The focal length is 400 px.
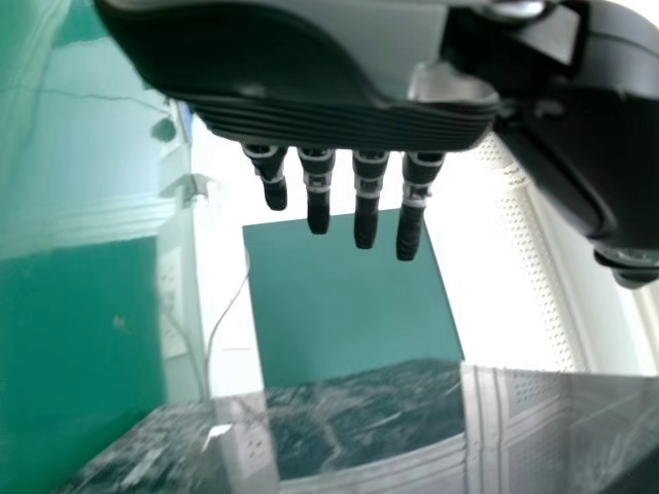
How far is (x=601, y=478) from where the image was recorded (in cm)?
8.8
